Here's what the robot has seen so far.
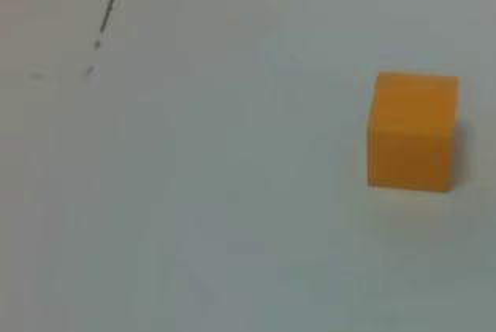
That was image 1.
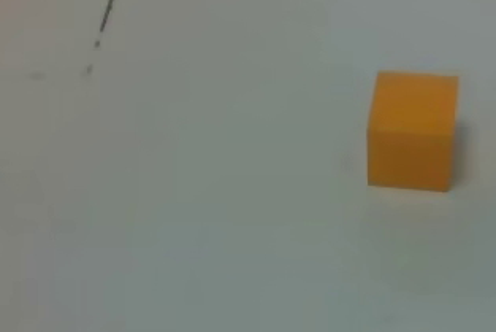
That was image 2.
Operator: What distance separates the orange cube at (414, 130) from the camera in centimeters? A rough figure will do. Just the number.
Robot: 37
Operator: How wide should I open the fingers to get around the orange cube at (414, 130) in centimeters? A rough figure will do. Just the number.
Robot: 3
